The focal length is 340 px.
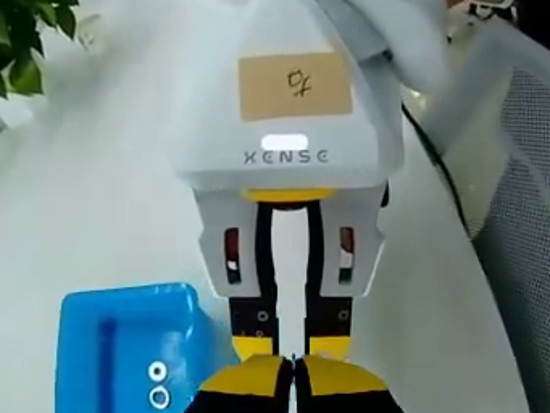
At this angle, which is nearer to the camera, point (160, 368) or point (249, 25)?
point (249, 25)

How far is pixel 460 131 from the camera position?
325 millimetres

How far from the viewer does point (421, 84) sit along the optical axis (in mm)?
81

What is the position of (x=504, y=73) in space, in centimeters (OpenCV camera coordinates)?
(22.0, -12.9, 25.7)

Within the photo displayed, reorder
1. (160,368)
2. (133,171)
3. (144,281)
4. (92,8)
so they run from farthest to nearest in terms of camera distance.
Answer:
(92,8), (133,171), (144,281), (160,368)

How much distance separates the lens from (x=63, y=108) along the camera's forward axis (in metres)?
0.508

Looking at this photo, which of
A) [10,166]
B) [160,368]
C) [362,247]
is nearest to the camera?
[362,247]

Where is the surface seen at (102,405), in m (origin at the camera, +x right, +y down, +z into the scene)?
(-0.147, 0.167, 0.224)

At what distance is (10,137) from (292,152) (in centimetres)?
67.4

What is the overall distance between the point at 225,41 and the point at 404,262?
249 mm

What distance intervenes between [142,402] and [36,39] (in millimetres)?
546

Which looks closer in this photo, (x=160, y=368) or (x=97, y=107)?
(x=160, y=368)

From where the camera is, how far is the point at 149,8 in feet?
2.437

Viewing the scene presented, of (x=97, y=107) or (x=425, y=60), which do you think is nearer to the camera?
(x=425, y=60)

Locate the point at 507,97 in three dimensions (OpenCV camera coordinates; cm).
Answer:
(22.6, -10.7, 26.4)

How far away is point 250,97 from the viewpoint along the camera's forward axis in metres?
0.076

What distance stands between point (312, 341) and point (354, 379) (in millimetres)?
72

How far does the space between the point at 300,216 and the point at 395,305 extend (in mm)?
119

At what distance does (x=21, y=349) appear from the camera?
10.32 inches

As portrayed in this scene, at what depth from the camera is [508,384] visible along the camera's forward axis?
195 millimetres

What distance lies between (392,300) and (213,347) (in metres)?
0.149

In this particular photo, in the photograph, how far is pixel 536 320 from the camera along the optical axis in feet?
0.763

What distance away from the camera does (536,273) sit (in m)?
0.243
